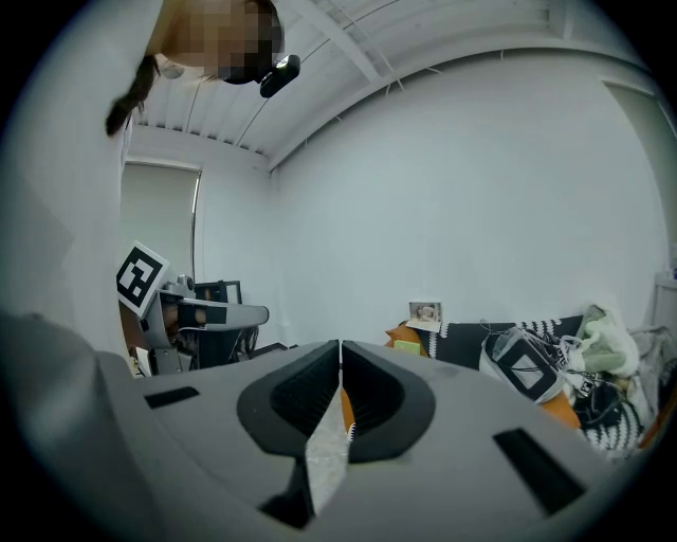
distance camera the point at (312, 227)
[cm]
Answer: 170.9 centimeters
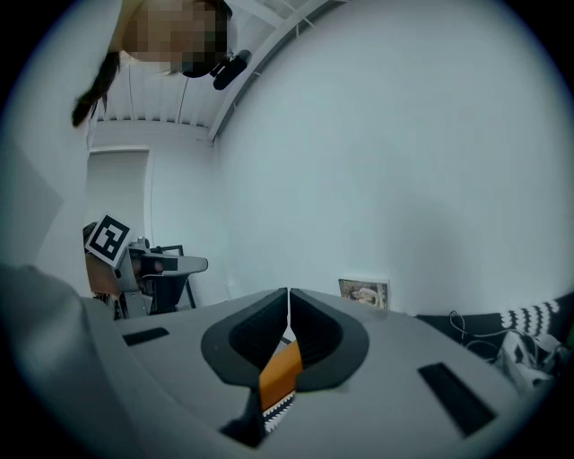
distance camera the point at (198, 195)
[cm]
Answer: 174.6 centimeters
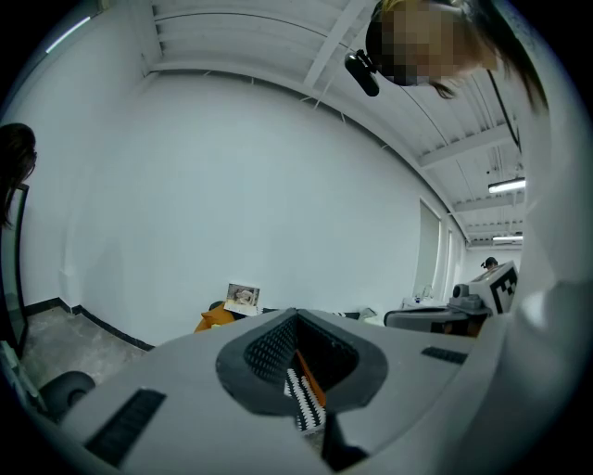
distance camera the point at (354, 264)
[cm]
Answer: 122.2 centimeters
